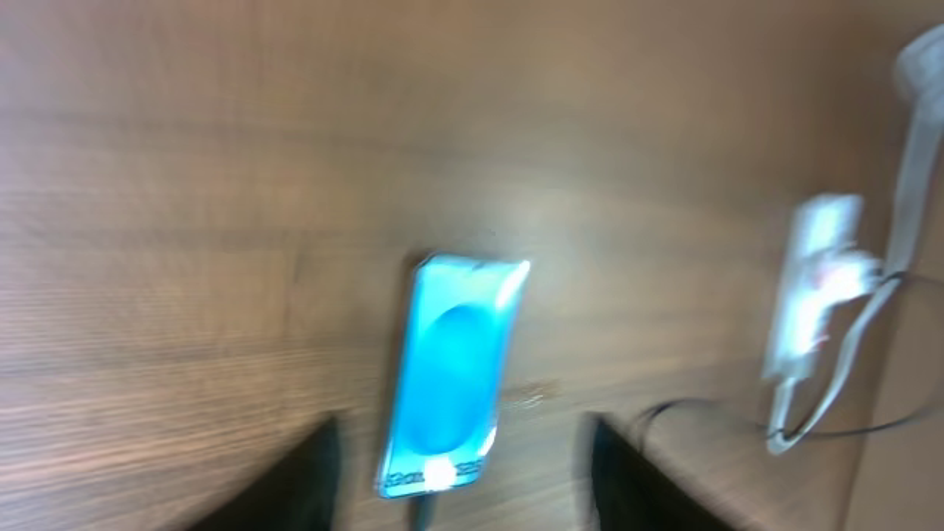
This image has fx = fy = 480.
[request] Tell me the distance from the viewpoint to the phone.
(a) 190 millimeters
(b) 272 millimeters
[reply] (b) 272 millimeters
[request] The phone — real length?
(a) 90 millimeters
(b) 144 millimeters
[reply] (b) 144 millimeters
